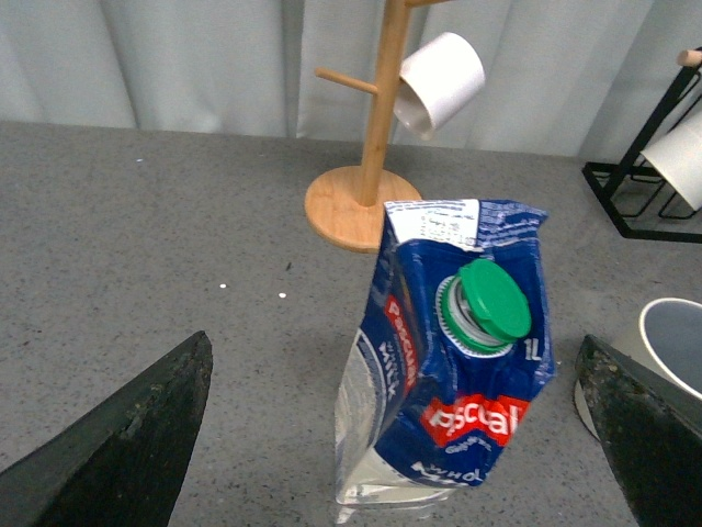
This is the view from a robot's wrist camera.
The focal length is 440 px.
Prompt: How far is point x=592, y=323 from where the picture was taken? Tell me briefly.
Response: 40.9 cm or so.

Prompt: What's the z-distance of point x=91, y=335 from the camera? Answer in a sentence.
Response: That's 33.9 cm.

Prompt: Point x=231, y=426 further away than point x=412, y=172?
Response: no

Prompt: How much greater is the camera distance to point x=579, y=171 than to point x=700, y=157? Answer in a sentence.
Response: I'd say 16.9 cm.

